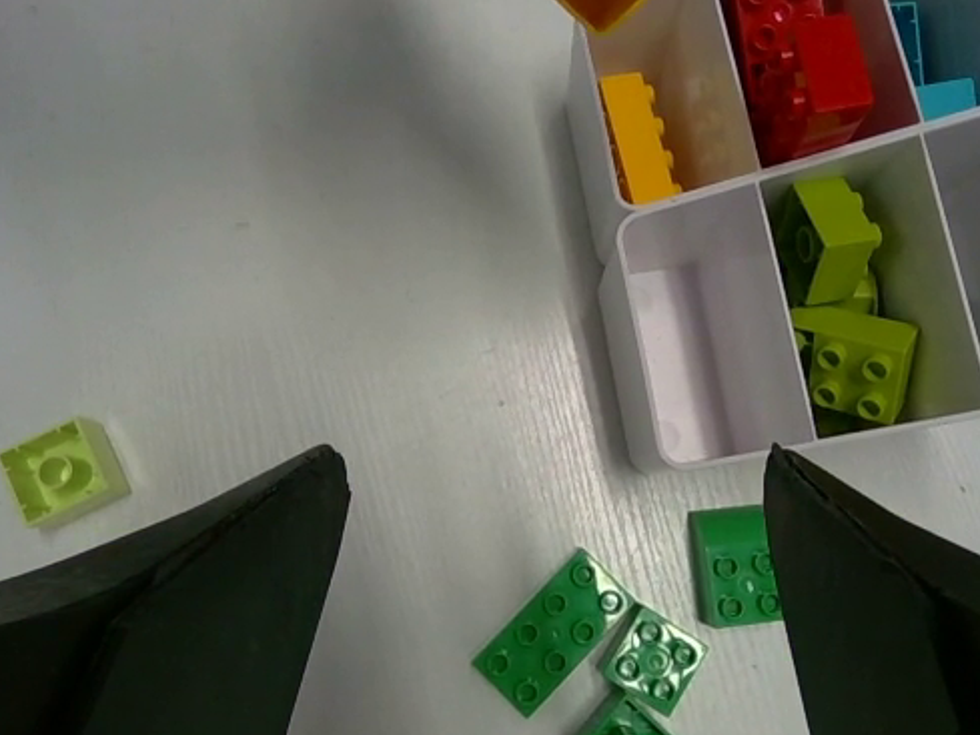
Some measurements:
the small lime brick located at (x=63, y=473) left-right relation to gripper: left
